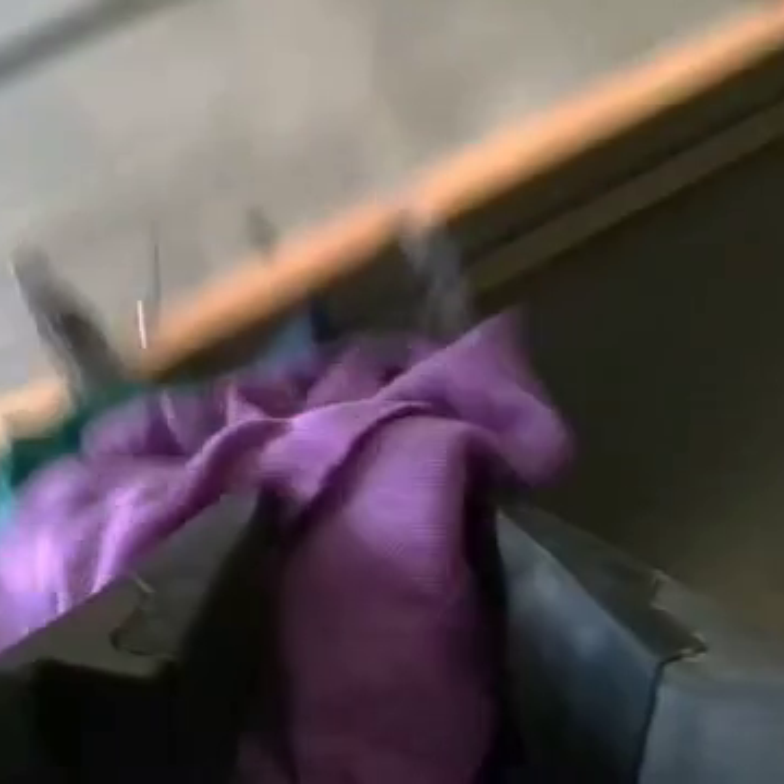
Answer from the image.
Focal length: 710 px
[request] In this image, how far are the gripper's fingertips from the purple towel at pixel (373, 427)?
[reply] The purple towel is located 1.6 cm from the end effector's fingertips.
